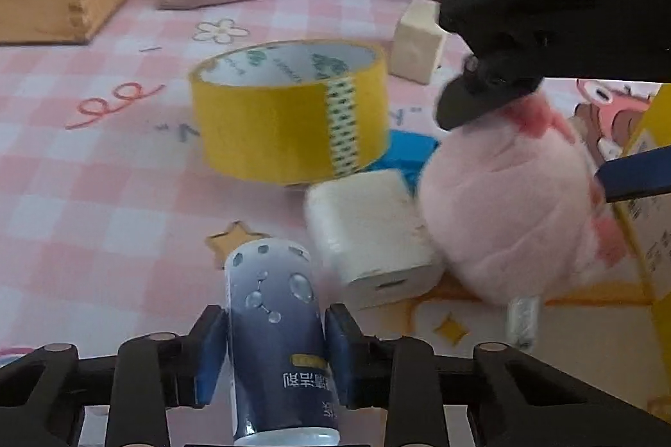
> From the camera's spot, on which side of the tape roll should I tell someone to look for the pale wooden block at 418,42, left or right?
right
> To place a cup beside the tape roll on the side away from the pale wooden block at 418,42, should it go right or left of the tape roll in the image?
left
